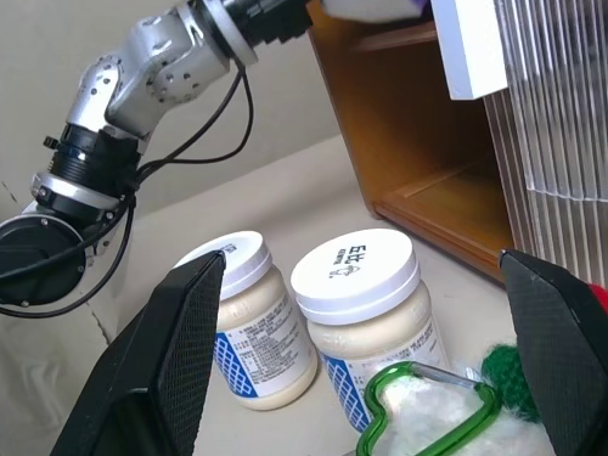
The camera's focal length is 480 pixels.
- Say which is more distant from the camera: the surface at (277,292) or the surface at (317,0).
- the surface at (317,0)
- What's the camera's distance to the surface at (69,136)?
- 13.7 inches
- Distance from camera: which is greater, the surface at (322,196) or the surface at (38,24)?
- the surface at (38,24)
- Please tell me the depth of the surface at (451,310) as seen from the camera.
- 11.7 inches
